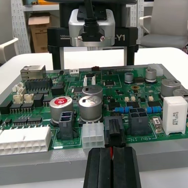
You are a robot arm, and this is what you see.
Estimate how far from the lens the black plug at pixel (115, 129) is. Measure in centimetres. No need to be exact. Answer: About 12 cm
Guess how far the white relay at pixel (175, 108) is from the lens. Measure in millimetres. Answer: About 130 mm
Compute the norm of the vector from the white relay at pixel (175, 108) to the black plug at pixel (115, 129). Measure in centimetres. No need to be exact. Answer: About 4 cm
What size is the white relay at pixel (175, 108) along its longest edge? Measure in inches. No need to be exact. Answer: About 1 in
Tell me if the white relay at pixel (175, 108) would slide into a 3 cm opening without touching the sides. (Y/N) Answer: Y
